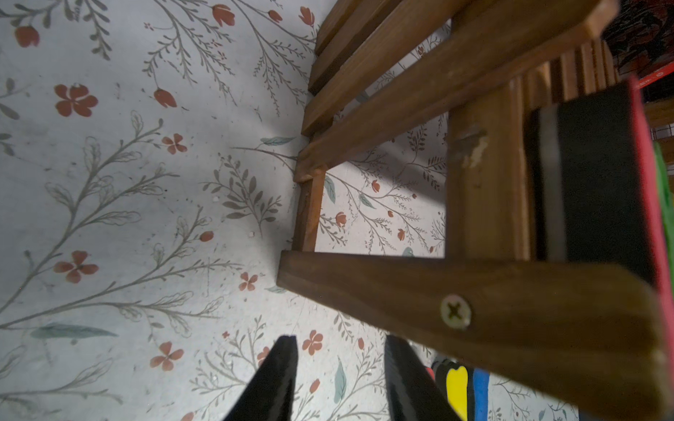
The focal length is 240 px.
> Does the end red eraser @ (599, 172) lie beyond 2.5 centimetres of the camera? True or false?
true
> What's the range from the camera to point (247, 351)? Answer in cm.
15.9 centimetres
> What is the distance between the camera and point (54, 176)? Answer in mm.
118 millimetres
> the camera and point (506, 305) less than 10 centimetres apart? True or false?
true
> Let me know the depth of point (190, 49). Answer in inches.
6.2 inches
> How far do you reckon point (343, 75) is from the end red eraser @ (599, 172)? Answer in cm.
12.9 centimetres
